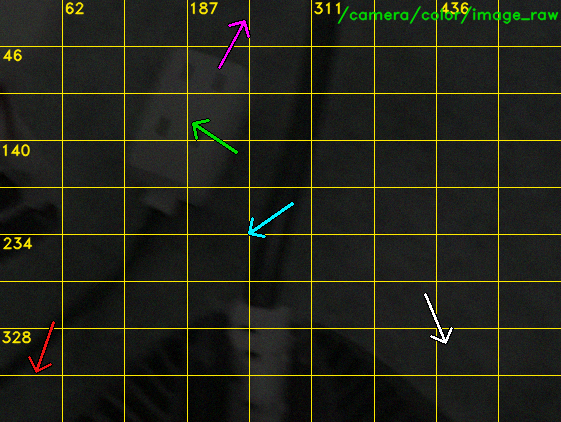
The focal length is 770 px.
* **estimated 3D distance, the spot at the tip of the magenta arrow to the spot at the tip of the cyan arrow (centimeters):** 9
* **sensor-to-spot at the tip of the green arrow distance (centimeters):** 27
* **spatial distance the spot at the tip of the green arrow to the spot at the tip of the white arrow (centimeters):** 11
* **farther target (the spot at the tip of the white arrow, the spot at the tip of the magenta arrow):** spot at the tip of the magenta arrow
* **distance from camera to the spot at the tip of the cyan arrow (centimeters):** 27
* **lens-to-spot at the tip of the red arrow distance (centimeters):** 24
